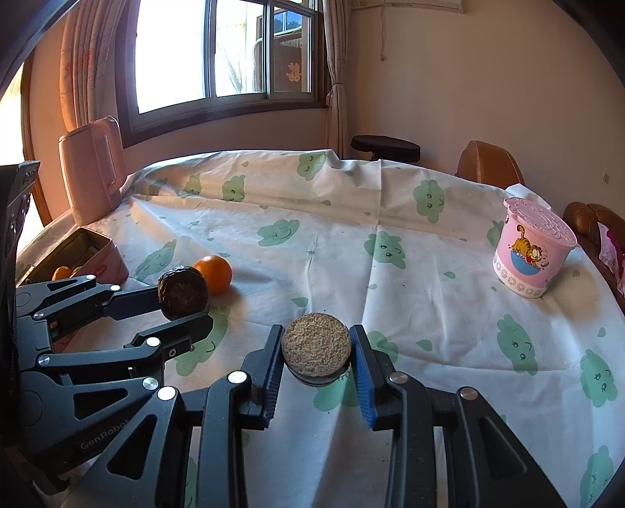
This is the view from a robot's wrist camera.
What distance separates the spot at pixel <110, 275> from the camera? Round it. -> About 19 centimetres
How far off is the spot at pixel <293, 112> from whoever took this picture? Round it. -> About 165 centimetres
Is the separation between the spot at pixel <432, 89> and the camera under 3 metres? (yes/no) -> Yes
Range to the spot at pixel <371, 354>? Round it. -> About 9 centimetres
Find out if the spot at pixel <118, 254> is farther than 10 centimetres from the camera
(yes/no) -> Yes
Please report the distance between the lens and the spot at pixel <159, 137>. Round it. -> About 93 centimetres
